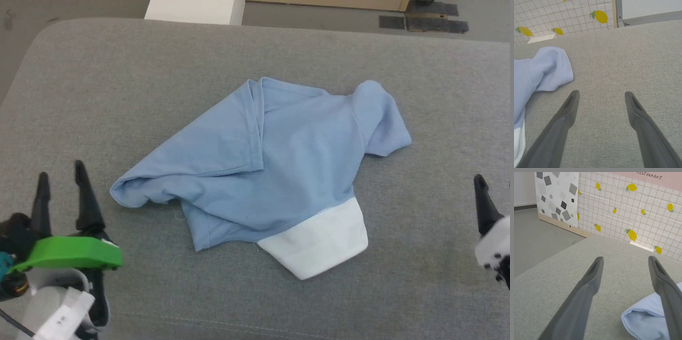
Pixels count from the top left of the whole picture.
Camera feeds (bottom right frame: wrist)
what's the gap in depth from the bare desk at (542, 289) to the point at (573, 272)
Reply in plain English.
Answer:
4.0 centimeters.
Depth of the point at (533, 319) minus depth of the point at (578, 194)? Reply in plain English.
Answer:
Estimated -81.9 centimeters.
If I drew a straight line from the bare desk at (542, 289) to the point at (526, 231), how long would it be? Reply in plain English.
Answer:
Estimated: 115.3 centimeters.
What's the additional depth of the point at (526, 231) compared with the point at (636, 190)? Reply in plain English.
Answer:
Something like 44.7 centimeters.
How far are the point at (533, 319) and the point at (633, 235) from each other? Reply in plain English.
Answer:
Around 88.8 centimeters.
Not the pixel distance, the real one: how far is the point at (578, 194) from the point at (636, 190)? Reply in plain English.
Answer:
They're about 51.8 centimeters apart.
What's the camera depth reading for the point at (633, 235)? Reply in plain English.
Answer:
The depth is 94.7 centimeters.
